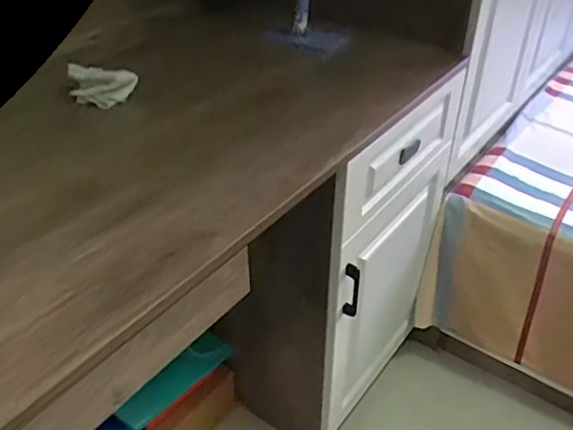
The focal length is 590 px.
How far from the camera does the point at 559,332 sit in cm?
128.9

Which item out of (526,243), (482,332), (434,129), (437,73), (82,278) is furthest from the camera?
(482,332)

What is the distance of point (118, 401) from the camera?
2.003 ft

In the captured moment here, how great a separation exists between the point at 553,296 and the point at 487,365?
284 mm

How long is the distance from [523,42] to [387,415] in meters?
1.035

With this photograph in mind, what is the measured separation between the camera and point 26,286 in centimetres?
59.5

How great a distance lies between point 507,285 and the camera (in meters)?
1.313

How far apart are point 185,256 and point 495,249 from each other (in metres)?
0.858

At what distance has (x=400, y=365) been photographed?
1.539 metres

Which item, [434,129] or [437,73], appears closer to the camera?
[437,73]

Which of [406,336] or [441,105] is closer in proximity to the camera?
[441,105]

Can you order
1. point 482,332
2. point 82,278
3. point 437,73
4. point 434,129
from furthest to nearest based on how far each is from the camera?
point 482,332
point 434,129
point 437,73
point 82,278

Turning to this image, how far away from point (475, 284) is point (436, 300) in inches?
4.55

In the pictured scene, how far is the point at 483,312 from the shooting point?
1387 mm

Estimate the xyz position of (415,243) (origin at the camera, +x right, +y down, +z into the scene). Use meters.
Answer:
(0.303, 0.068, 1.402)

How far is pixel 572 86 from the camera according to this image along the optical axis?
1.446 m

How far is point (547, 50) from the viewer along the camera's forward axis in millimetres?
1492

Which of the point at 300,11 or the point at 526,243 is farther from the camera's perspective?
the point at 526,243

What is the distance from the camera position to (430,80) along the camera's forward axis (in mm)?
1016

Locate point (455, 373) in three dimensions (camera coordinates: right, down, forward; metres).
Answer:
(0.422, 0.396, 1.482)

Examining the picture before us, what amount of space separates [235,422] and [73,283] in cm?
85.6

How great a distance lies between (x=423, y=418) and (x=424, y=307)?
1.032ft

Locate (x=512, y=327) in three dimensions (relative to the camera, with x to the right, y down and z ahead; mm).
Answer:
(515, 257, 1355)
